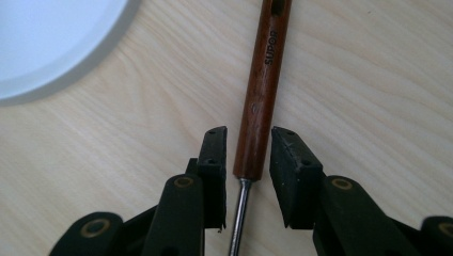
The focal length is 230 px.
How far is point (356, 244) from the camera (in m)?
0.048
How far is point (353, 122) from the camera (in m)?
0.149
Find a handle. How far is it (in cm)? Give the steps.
Position in the image: (260, 100)
Endpoints: (248, 86), (275, 91)
Size in the image = sqrt((275 - 248)^2 + (91 - 86)^2) = 27 px
Actual size: about 1.6 cm
Depth = focal length * actual size / size in the image = 230 * 1.6 / 27 = 13.6 cm
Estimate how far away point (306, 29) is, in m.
0.155
